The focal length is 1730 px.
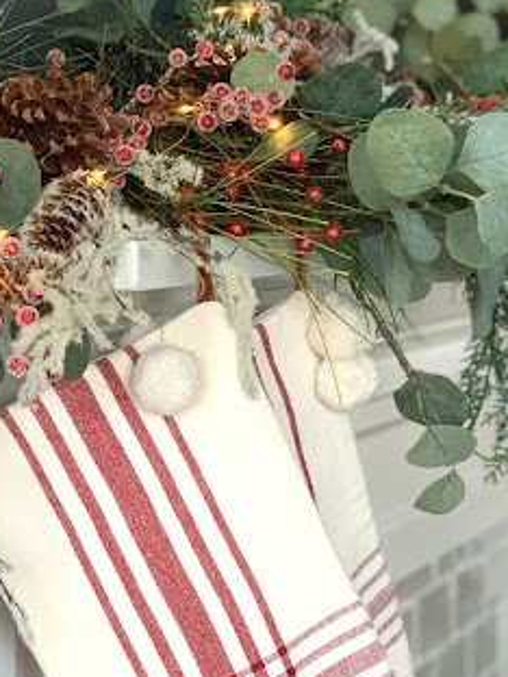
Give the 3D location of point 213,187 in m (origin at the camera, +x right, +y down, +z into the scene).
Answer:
(-0.03, -0.10, 1.11)

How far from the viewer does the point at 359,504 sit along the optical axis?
48.0 inches

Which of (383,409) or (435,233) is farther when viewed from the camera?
(383,409)

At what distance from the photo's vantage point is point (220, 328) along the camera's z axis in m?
1.08

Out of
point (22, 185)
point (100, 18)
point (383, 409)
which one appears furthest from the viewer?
point (383, 409)

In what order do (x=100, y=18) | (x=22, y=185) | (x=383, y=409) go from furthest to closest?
(x=383, y=409), (x=100, y=18), (x=22, y=185)

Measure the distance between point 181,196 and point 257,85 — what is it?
0.08m

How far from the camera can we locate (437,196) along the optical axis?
3.53ft

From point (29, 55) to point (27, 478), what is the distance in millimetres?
349

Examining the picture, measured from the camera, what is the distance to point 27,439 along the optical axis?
41.3 inches

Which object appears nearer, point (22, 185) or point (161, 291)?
point (22, 185)

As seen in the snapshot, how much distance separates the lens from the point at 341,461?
120 centimetres

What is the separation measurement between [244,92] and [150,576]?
0.99 feet

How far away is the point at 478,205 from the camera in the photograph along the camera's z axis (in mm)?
1007

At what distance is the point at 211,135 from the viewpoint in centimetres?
112

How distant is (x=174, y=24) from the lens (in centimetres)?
141

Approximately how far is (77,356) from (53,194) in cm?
10

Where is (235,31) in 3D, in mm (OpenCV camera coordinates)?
(-12, -205, 1164)

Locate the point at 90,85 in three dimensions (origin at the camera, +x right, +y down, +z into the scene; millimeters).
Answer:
(-100, -154, 1065)

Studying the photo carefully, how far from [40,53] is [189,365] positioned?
304 mm

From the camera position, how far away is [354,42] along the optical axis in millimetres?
1401

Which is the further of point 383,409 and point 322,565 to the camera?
point 383,409

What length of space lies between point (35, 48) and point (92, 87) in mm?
118
